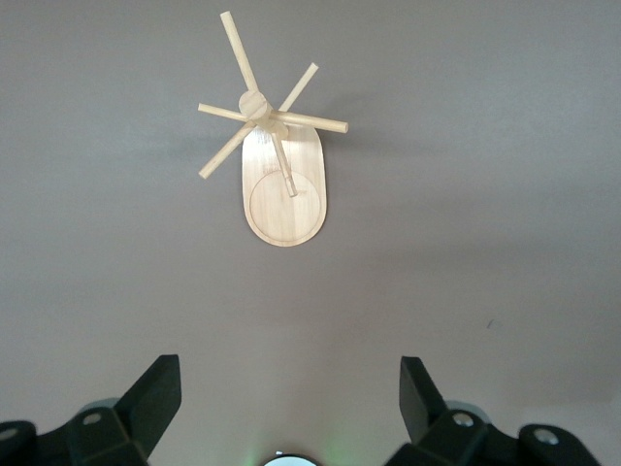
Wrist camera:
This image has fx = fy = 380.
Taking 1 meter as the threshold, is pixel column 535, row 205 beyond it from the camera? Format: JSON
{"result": false}
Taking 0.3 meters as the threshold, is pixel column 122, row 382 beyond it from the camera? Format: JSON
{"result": true}
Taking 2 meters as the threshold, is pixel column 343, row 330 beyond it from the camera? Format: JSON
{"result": false}
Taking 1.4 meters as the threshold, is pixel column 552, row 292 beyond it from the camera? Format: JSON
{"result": false}
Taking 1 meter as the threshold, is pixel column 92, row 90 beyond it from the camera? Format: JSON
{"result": false}
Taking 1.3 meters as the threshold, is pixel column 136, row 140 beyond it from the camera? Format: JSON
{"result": false}
